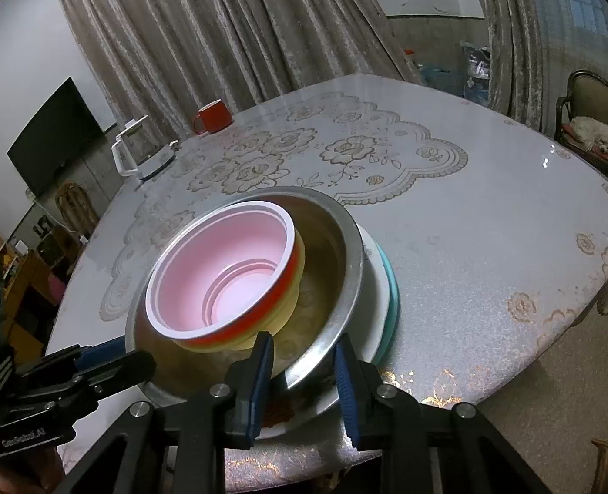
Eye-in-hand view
Question: I need to know which is nearer the camera, point [294, 103] or point [507, 162].
[1] point [294, 103]
[2] point [507, 162]
Answer: 2

Question: Compute the depth of point [154, 397] in camera coordinates.
[1] 204 mm
[2] 117 mm
Answer: 2

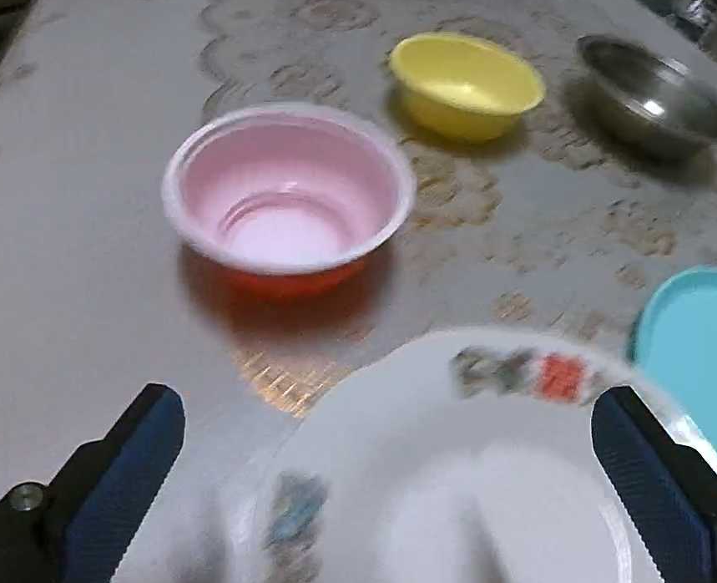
Question: I need to know which is nearer the camera, point [528, 577] or point [156, 468].
[1] point [156, 468]
[2] point [528, 577]
Answer: 1

Question: Compute the depth of point [389, 217] in camera coordinates.
[1] 238 mm
[2] 143 mm
[3] 397 mm
Answer: 1

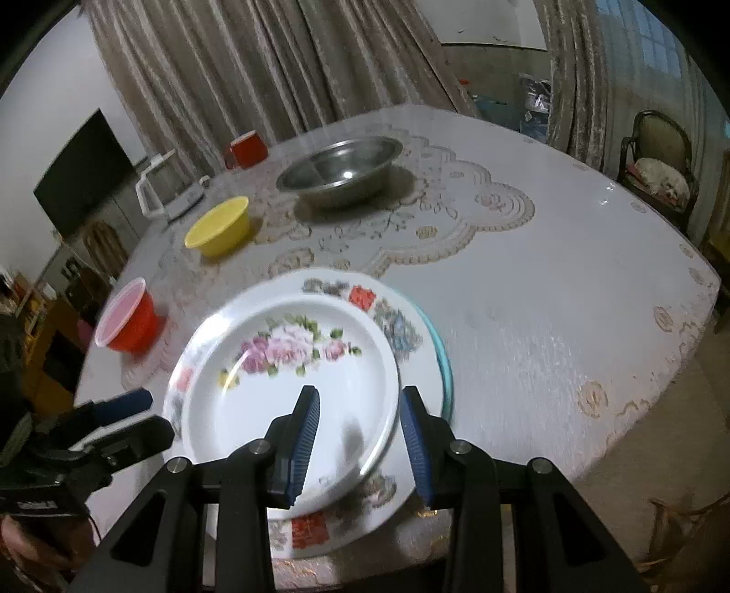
Question: I need to know which is nearer the camera, point [303, 331] or point [238, 127].
[1] point [303, 331]
[2] point [238, 127]
Answer: 1

Question: Compute the depth of point [132, 210] in camera coordinates.
[1] 1437 mm
[2] 3479 mm
[3] 2236 mm
[4] 5412 mm
Answer: 1

